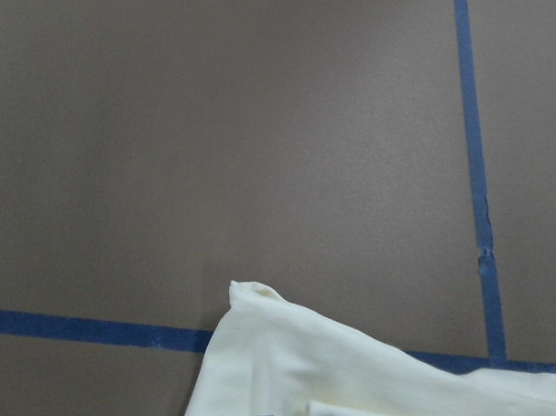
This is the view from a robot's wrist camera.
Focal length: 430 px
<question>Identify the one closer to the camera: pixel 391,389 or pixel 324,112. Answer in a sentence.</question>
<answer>That's pixel 391,389.</answer>
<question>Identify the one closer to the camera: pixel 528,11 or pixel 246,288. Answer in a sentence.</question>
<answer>That's pixel 246,288.</answer>
